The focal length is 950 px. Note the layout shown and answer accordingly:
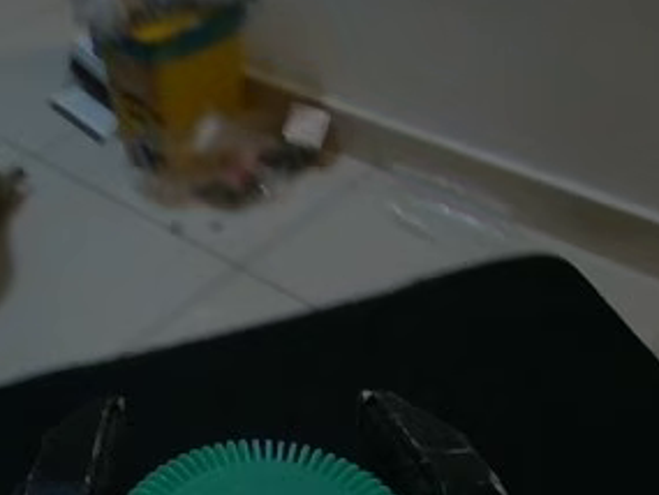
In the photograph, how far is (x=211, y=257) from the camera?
1.422 meters

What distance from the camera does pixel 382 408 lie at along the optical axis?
9.8 cm

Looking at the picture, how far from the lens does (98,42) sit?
1486 millimetres

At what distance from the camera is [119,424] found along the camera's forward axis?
9.2 cm

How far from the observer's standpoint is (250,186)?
1547 millimetres

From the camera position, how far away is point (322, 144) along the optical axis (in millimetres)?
1592
